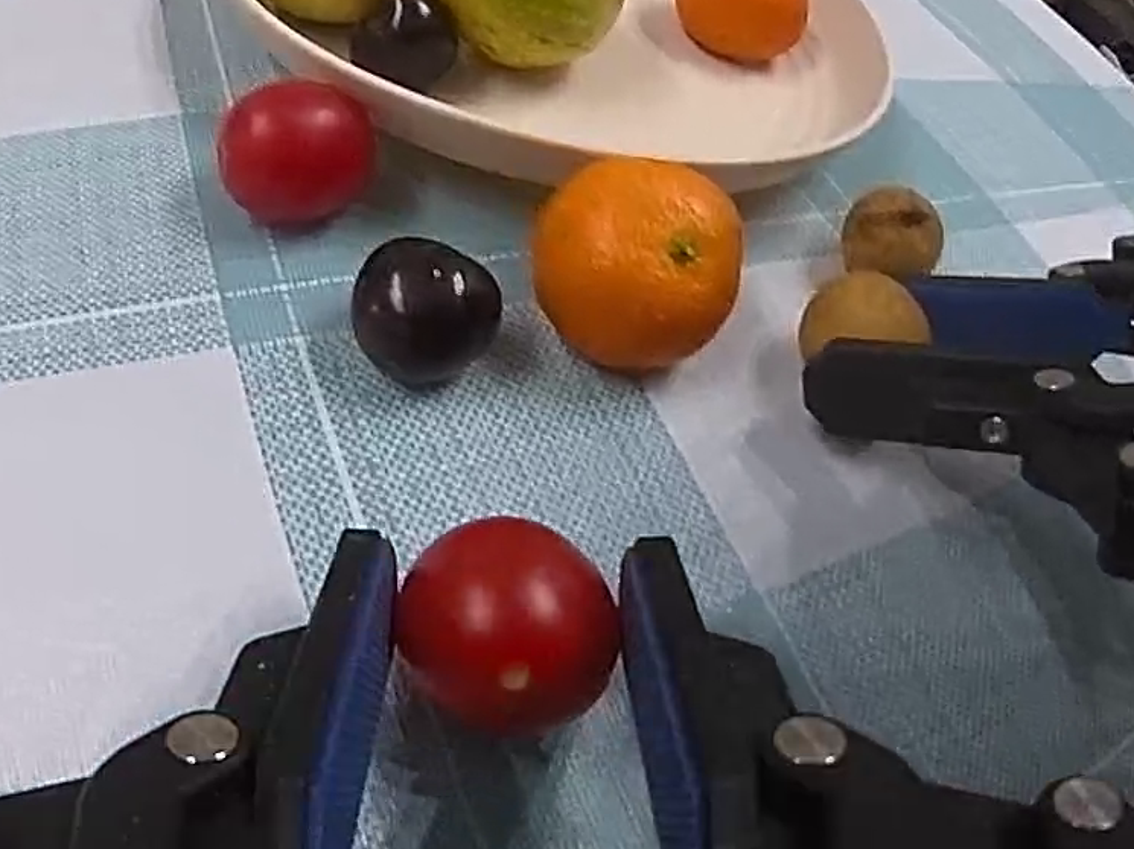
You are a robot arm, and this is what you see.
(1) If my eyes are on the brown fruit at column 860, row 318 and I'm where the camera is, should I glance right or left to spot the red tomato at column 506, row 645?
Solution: left
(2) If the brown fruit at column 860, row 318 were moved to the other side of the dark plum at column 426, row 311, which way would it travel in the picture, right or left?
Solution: left
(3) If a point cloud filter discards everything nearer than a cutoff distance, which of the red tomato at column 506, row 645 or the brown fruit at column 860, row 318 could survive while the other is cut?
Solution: the brown fruit
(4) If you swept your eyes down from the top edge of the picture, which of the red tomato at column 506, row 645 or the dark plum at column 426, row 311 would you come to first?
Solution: the dark plum
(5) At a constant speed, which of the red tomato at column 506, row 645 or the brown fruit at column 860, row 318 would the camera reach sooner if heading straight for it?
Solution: the red tomato
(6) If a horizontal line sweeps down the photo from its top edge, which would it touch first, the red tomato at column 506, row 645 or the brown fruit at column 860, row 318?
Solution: the brown fruit
